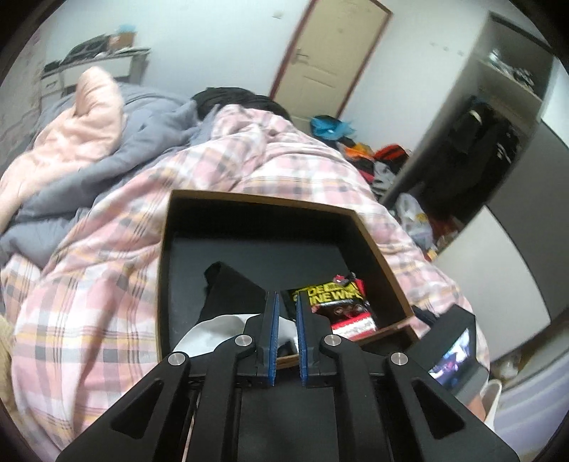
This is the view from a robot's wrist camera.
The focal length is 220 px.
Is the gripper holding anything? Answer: No, the gripper's two dark fingers don't appear to be holding anything.
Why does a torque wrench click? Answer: It clicks to signal that the set tightening torque has been reached.
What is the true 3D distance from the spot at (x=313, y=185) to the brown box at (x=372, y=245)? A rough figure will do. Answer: 7 in
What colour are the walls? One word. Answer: White
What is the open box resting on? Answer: It is resting on a bed with plaid bedding.
